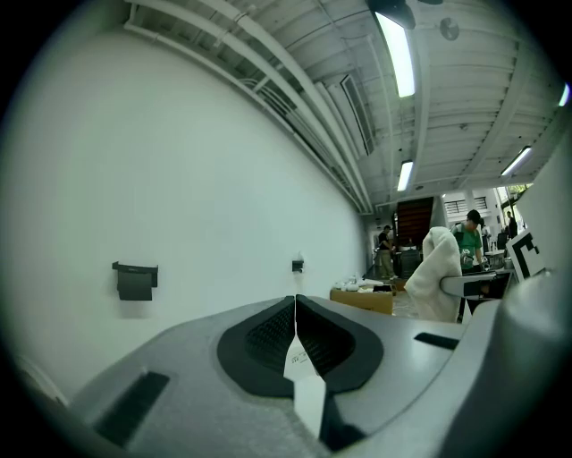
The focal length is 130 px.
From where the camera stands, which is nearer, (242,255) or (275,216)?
(242,255)

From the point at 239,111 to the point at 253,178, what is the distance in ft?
1.987

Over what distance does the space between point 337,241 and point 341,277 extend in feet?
2.190

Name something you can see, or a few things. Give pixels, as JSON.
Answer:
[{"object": "cloth", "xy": [437, 287]}]

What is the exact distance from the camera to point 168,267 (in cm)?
47.3

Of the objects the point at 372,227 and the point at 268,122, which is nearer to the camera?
the point at 268,122

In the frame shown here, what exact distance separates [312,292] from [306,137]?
6.107ft

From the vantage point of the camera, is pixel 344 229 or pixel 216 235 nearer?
pixel 216 235

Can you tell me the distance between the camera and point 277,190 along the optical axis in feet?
3.732

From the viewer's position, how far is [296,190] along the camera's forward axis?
137.8cm

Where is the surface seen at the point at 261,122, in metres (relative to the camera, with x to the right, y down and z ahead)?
(-0.265, -0.999, 1.052)

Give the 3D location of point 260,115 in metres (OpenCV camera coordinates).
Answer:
(-0.279, -1.080, 1.050)

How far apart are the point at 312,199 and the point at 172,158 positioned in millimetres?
1422

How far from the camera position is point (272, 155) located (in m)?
1.131

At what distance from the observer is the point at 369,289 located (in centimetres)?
164.1

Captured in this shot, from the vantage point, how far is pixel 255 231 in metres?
0.909

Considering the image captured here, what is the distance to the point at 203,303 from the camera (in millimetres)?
569

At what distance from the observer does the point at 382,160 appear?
216.9 centimetres
